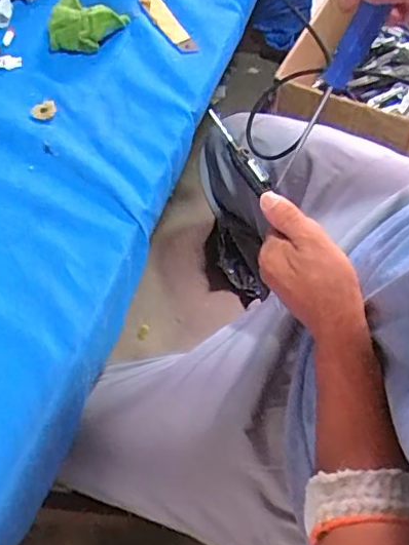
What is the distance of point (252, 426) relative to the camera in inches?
19.65

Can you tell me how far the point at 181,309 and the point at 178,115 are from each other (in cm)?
62.9

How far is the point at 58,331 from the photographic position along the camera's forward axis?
1.592ft

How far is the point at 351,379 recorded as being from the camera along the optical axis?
41.0cm

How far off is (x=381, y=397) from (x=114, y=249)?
0.822 feet

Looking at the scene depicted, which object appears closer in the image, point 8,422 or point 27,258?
point 8,422

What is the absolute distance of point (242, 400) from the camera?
518 millimetres

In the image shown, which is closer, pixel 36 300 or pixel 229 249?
pixel 36 300

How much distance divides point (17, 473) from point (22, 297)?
145mm

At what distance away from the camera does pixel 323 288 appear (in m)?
0.447

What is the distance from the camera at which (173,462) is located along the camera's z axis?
0.521 m

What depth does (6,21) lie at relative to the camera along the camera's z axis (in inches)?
25.27

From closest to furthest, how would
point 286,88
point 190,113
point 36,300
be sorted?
1. point 36,300
2. point 190,113
3. point 286,88

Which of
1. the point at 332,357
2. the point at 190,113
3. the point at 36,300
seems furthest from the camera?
the point at 190,113

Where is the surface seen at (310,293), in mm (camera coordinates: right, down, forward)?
(83, 16, 454)

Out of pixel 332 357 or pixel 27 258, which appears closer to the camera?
pixel 332 357

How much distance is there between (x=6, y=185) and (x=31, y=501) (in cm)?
28.7

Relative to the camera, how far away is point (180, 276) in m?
1.161

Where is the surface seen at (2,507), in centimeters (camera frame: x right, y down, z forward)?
(-15.1, 17.5, 44.0)

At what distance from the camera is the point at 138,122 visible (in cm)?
57.2

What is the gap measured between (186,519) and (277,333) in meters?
0.187

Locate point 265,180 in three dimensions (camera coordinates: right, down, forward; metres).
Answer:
(0.052, -0.078, 0.480)

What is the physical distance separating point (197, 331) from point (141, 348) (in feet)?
0.382
